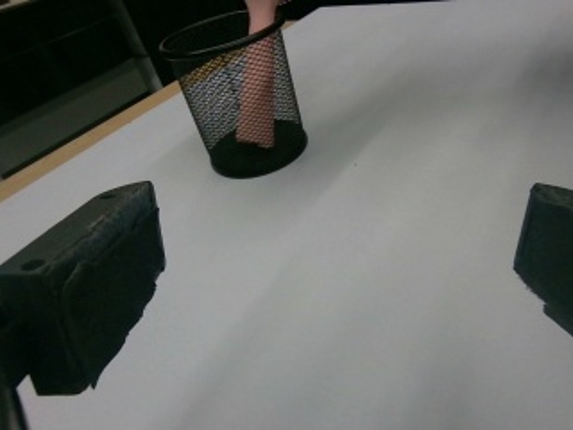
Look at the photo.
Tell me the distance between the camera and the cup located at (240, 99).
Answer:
26.9cm, roughly.
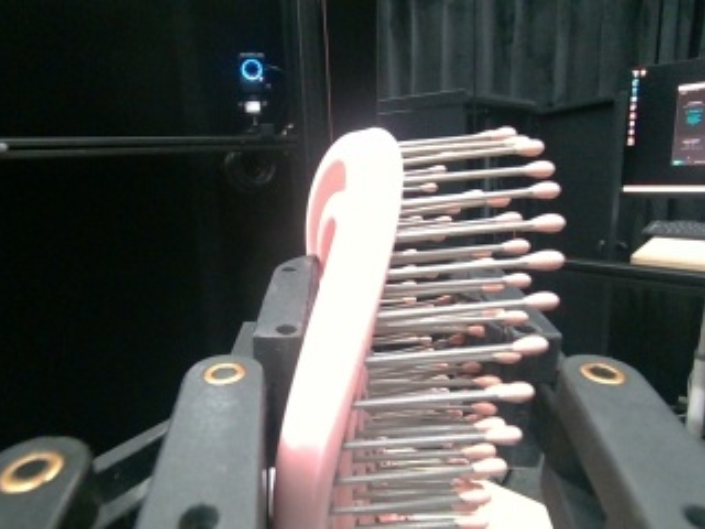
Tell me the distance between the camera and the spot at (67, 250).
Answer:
105.4cm, roughly.
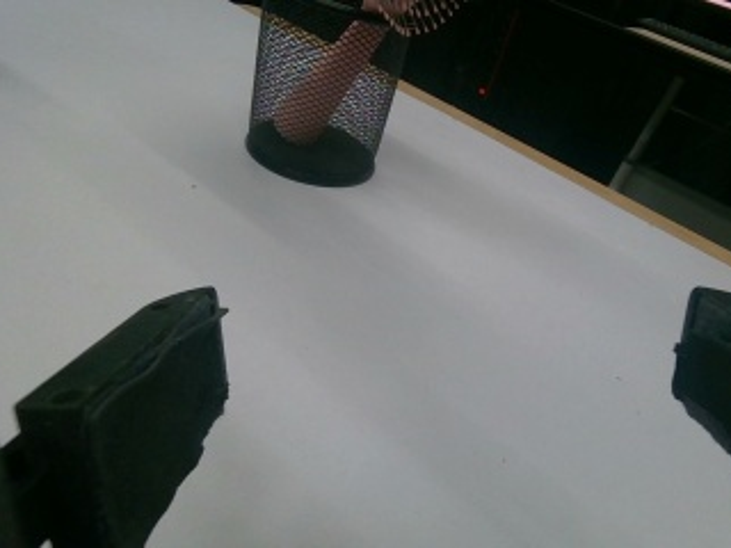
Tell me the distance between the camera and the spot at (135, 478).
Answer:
6.7cm, roughly.
